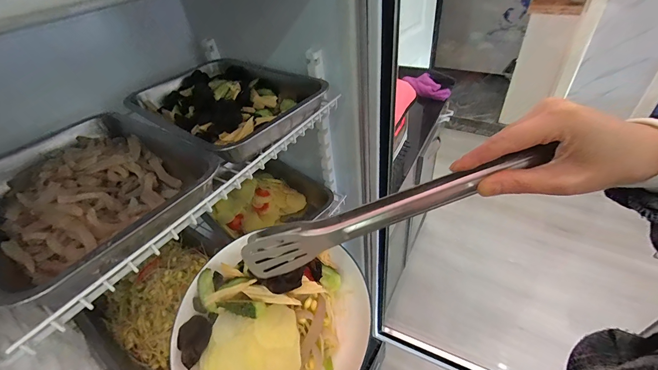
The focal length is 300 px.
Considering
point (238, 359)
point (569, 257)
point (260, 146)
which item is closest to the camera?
point (238, 359)

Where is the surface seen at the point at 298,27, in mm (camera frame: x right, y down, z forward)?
(-50, -259, 501)

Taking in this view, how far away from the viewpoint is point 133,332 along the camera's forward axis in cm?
45.0

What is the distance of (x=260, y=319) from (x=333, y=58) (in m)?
0.399

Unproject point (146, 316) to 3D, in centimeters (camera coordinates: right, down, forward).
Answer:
(-28.1, 20.1, 46.7)

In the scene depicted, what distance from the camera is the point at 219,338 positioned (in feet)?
0.928

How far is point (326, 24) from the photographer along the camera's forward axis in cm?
46.1

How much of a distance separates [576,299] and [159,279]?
1.777 meters

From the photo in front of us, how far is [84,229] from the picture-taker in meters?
0.306

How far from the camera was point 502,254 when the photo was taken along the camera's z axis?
65.09 inches

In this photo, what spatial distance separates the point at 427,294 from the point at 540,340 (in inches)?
18.98

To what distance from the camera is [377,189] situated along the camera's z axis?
2.034 feet

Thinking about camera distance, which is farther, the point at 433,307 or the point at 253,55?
the point at 433,307

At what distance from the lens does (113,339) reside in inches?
17.49

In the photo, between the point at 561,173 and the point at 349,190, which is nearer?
the point at 561,173

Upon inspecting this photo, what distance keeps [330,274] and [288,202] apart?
32.6cm

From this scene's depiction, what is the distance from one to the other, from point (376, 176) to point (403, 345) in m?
0.751

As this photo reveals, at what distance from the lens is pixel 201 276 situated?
34.9cm

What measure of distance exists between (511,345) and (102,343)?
1473 millimetres

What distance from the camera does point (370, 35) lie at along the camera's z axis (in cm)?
43.8

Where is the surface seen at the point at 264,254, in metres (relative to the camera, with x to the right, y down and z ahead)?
(-0.055, 0.060, 0.263)

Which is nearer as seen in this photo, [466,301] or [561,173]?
[561,173]

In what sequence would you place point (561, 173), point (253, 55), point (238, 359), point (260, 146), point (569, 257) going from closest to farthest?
point (561, 173)
point (238, 359)
point (260, 146)
point (253, 55)
point (569, 257)
